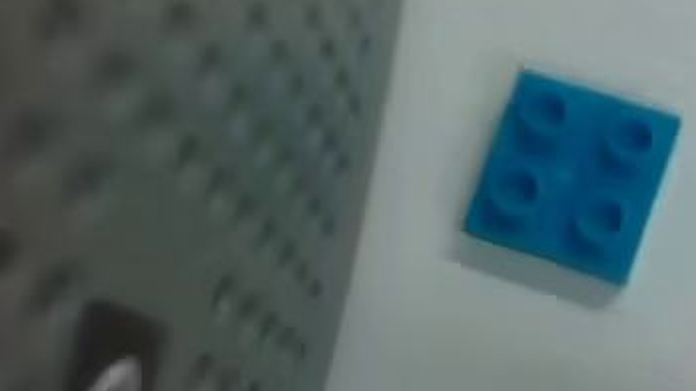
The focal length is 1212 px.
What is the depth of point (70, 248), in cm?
10.6
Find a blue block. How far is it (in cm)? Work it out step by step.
Location: (571, 178)
Edges: (543, 258), (600, 92)
Apparent size = √((600 − 543)² + (258 − 92)²) = 176 px
True size ≈ 3.2 cm
Depth = focal length × true size / apparent size = 1212 × 3.2 / 176 = 22.0 cm
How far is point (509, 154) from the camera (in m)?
0.22
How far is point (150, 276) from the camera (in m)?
0.12
